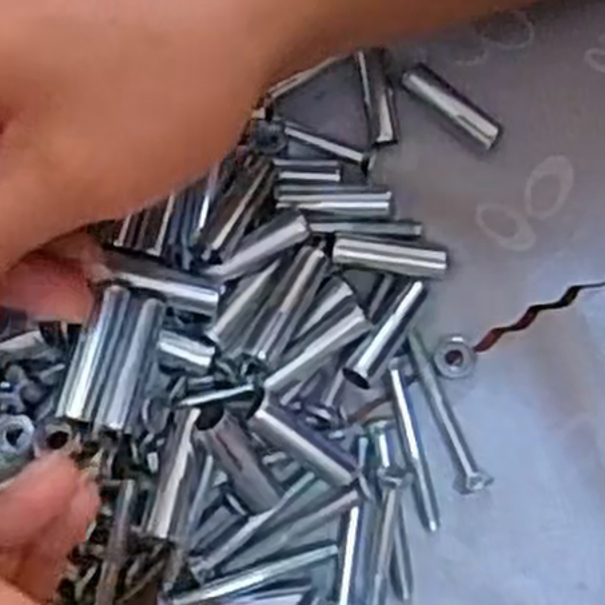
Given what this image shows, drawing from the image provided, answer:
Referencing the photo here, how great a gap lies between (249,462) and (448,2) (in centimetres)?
15.8

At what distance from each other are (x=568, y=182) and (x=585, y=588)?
0.434ft

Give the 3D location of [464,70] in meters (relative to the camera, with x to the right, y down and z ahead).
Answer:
(0.058, -0.083, 0.339)

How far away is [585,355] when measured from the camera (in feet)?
1.062

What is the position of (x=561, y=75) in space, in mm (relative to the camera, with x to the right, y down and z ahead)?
(93, -81, 336)

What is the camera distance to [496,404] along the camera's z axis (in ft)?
1.071

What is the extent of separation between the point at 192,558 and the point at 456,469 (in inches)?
3.45

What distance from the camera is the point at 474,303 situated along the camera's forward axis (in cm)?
32.9

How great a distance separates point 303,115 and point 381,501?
132 millimetres

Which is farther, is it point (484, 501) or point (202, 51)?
point (484, 501)

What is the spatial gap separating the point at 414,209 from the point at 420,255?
0.020m

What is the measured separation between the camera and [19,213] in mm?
238

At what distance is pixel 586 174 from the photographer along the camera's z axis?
1.094 ft

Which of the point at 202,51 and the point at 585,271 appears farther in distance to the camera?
the point at 585,271

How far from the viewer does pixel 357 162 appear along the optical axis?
333 mm

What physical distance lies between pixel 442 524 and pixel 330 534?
0.119 feet

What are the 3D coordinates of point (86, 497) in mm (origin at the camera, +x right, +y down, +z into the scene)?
(-56, 49, 271)

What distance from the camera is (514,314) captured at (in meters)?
0.328

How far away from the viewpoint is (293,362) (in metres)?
0.316

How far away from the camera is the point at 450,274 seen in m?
0.331
